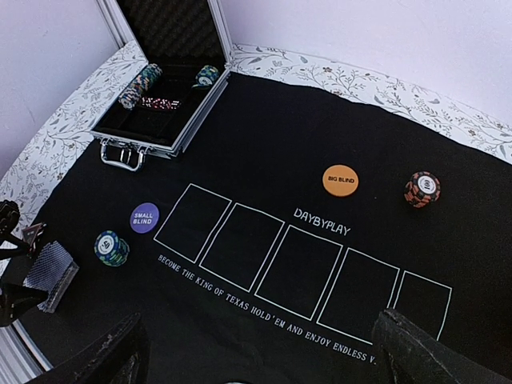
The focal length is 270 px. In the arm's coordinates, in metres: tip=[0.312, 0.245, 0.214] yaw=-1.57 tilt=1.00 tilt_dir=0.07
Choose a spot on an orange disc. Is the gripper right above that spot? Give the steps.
Orange disc: at (340, 180)
Spot straight below the gripper: (283, 337)
Offset right in the picture ~ 0.088 m
Offset up in the picture ~ 0.190 m
Picture right, in the arm's axes = (cos(yaw), sin(yaw)) = (cos(-1.57), sin(-1.57)) = (0.001, -1.000)
Picture up, in the arm's axes = (-sin(yaw), cos(yaw)) = (1.000, 0.001)
Move = offset right * picture right + offset up * picture up = 0.088 * (0.001, -1.000) + 0.190 * (1.000, 0.001) = (0.190, -0.088) m
New position = tip + move = (0.312, 0.245) + (0.190, -0.088) = (0.502, 0.157) m
Length of the move = sqrt(0.190**2 + (-0.088)**2) = 0.209 m
Lined up (within 0.02 m)? 0.209 >= 0.02, so no
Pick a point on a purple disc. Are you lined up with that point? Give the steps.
Purple disc: at (145, 216)
Spot straight below the gripper: (283, 337)
Offset right in the picture ~ -0.183 m
Offset up in the picture ~ 0.157 m
Picture right, in the arm's axes = (cos(yaw), sin(yaw)) = (cos(-1.57), sin(-1.57)) = (0.001, -1.000)
Picture up, in the arm's axes = (-sin(yaw), cos(yaw)) = (1.000, 0.001)
Move = offset right * picture right + offset up * picture up = -0.183 * (0.001, -1.000) + 0.157 * (1.000, 0.001) = (0.157, 0.183) m
New position = tip + move = (0.312, 0.245) + (0.157, 0.183) = (0.469, 0.428) m
Length of the move = sqrt(0.157**2 + 0.183**2) = 0.241 m
Lined up (within 0.02 m)? 0.241 >= 0.02, so no
